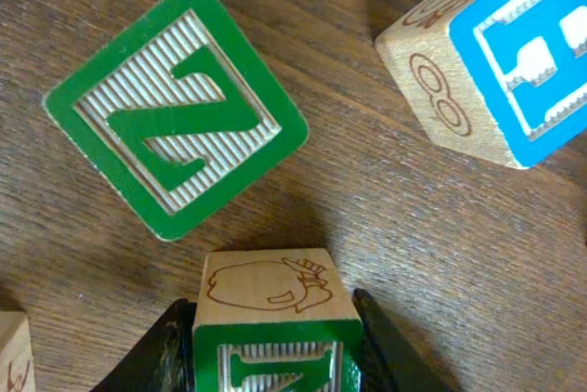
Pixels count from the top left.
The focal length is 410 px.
Input: If the block @ (523, 51) is dragged toward the green-faced cube @ (175, 112), which side of the block @ (523, 51) trails, right or left?
Output: right
Input: One person says the block @ (523, 51) is left of the green-faced cube @ (175, 112) in the camera view; another says right. Which word did the correct person use: right or left?
Output: right
